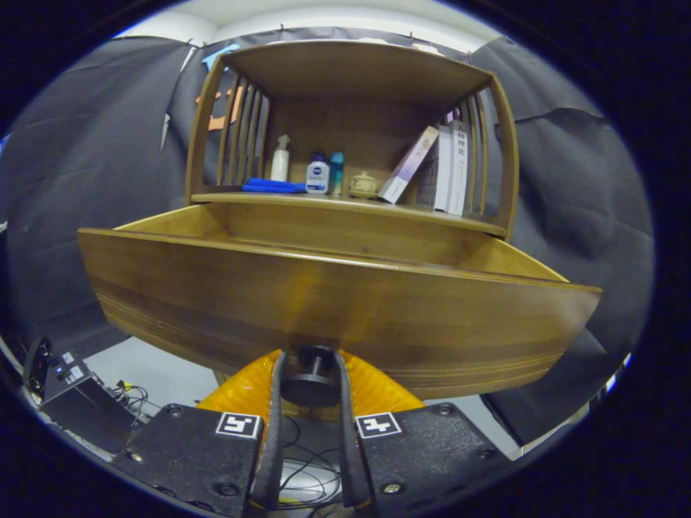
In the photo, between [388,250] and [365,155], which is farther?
[365,155]

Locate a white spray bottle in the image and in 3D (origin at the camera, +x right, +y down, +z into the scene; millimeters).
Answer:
[281, 160], at (-171, -320, 575)

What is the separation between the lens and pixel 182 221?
279mm

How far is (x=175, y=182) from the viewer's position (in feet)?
2.913

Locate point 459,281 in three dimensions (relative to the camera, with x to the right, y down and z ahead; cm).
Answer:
(6.5, 1.4, 12.0)

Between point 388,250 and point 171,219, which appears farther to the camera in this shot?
point 388,250

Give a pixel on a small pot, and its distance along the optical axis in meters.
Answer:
[363, 185], 0.564 meters

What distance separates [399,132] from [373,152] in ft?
0.383

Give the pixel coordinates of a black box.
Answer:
(78, 388)

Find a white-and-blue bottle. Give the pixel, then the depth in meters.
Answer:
[317, 175], 0.593 meters

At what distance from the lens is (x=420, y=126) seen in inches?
21.98

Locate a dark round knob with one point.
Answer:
(311, 380)

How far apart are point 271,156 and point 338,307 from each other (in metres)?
0.659

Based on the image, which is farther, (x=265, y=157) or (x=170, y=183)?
(x=170, y=183)

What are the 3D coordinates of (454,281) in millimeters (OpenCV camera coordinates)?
(62, 14, 120)

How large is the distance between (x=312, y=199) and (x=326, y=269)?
228 millimetres

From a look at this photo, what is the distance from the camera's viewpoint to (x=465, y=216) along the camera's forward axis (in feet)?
1.531

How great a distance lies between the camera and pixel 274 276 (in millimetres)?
124

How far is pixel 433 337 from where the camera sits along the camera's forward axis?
0.135 meters

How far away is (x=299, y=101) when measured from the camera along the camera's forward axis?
54.6cm

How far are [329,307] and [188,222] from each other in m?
0.303

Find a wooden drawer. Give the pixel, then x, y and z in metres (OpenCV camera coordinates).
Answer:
[344,310], at (0.000, 0.033, 0.129)

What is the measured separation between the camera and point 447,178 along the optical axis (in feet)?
1.522
